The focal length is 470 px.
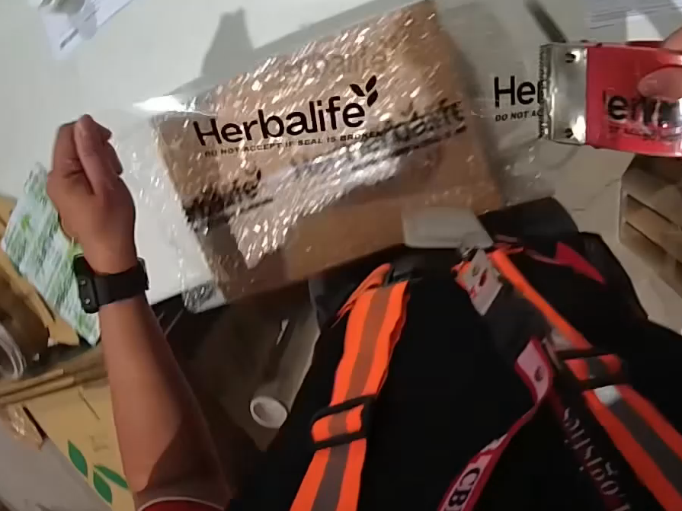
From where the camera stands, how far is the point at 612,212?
1276 millimetres

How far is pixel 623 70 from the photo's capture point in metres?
0.263

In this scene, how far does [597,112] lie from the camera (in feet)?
0.958

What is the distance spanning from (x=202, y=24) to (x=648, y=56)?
0.524 meters

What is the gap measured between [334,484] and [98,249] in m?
0.225

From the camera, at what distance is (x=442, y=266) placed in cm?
36.8

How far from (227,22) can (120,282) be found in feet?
1.223

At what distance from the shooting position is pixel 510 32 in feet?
1.573

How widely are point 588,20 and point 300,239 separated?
436 millimetres

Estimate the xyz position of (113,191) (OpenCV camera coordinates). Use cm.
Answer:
(-16.9, -4.0, 31.3)

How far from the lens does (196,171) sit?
48.1 cm

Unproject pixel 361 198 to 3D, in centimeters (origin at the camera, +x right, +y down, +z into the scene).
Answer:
(2.0, -5.6, 45.9)

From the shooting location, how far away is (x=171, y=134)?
475 mm

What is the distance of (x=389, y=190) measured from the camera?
17.83 inches

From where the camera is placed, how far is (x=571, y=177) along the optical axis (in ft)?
4.236

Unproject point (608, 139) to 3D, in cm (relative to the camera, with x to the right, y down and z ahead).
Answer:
(19.5, -8.2, 29.4)
